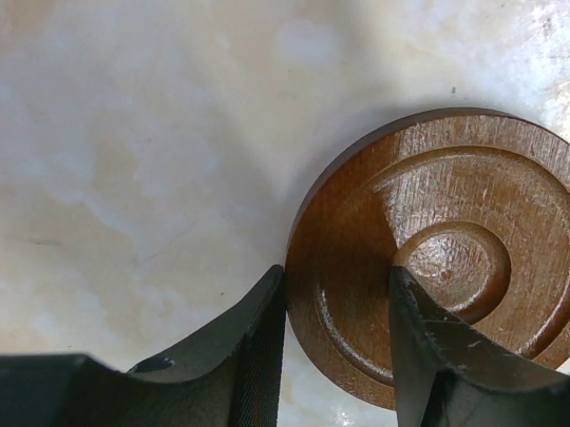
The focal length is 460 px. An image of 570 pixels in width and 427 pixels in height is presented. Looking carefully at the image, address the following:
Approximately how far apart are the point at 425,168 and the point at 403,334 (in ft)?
0.168

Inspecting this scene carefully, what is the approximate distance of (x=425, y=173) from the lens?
13.2 centimetres

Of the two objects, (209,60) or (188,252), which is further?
(188,252)

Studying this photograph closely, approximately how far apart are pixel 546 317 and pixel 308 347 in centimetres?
8.2

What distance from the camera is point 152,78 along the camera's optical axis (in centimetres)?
13.4

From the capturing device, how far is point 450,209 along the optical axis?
135mm

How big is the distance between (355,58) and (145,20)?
0.058 m

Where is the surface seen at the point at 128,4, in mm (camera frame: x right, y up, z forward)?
(-41, 56, 127)

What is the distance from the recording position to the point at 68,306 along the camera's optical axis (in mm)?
163

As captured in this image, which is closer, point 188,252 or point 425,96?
point 425,96

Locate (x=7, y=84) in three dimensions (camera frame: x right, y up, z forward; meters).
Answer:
(-0.077, 0.036, 0.137)

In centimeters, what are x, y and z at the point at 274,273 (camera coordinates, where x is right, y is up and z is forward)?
(-0.3, -1.8, 13.8)

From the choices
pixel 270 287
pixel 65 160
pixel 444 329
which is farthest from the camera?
pixel 65 160

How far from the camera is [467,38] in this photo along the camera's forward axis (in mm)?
124

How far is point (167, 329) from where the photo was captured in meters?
0.165

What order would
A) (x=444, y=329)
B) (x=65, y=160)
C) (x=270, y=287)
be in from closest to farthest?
(x=444, y=329), (x=270, y=287), (x=65, y=160)

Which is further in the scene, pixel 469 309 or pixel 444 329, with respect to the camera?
pixel 469 309

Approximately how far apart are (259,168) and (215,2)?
0.154ft

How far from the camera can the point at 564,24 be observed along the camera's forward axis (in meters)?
0.121

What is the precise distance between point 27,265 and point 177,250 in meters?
0.049

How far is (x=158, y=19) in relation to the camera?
12.8 cm

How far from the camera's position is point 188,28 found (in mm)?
129

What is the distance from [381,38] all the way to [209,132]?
0.057 meters
